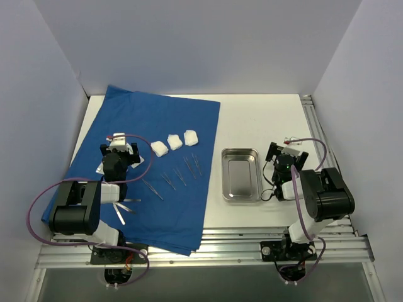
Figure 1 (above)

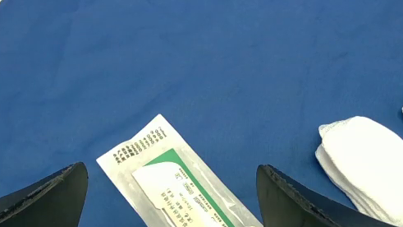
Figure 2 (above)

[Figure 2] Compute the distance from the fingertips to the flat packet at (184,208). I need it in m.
0.071 metres

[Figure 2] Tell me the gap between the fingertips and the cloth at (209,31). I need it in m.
0.189 metres

